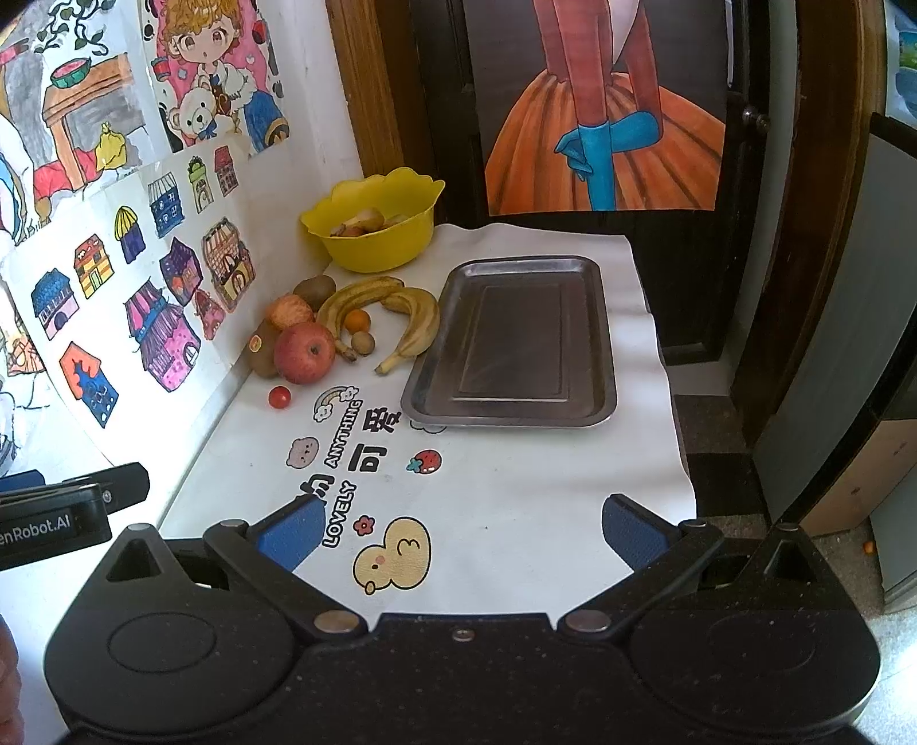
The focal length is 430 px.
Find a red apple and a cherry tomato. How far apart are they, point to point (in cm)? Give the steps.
Red apple: at (304, 353), depth ≈ 43.9 cm
Cherry tomato: at (278, 396), depth ≈ 44.6 cm
Offset across the image ≈ 5.8 cm
Depth offset = 44.6 - 43.9 = 0.7 cm
Total distance = sqrt(offset across the image^2 + depth offset^2) = sqrt(5.8^2 + 0.7^2) = 5.8 cm
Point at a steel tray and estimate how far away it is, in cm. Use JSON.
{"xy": [520, 353], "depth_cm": 46.7}
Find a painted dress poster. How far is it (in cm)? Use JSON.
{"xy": [603, 99], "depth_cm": 72.8}
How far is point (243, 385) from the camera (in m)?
0.491
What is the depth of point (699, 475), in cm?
102.4
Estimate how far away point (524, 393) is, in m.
0.423
